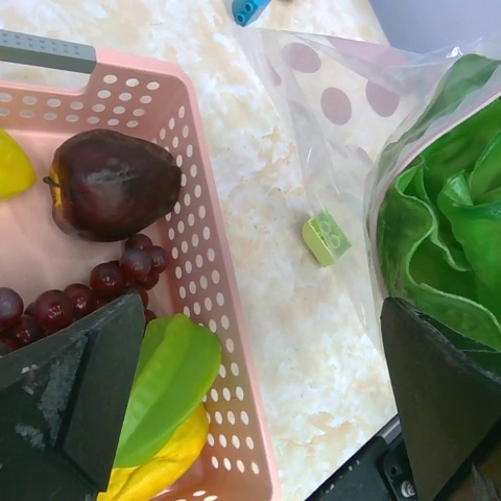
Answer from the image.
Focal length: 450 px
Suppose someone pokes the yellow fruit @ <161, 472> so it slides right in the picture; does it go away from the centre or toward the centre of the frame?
toward the centre
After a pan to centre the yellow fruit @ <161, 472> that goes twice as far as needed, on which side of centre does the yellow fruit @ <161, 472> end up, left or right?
right
